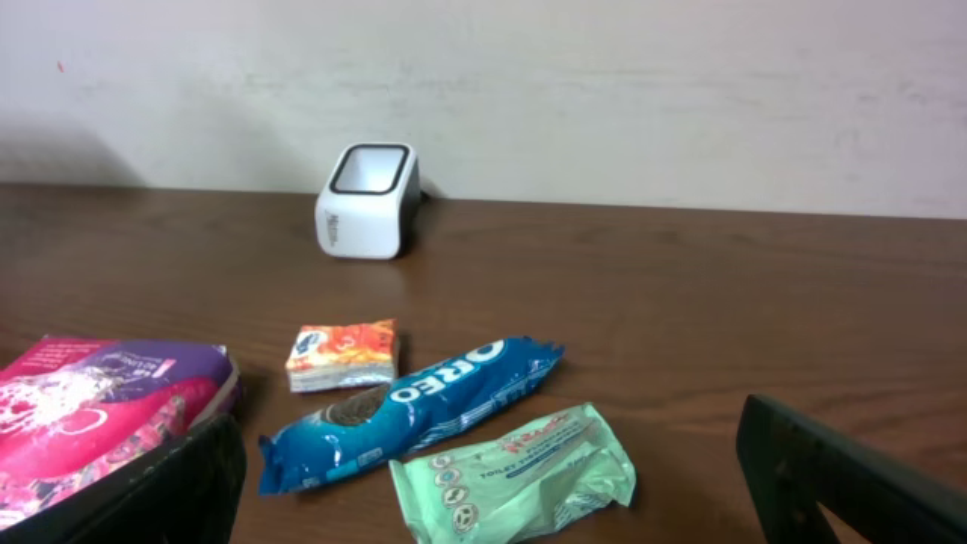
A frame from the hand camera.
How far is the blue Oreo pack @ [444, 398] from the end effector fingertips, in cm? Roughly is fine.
Around 21 centimeters.
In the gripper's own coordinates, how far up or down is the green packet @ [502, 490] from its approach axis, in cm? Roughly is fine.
12 centimeters down.
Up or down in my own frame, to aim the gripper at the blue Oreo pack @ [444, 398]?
Down.
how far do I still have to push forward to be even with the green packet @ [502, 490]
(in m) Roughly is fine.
Around 0.10 meters.
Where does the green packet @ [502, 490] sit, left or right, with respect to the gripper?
Right.
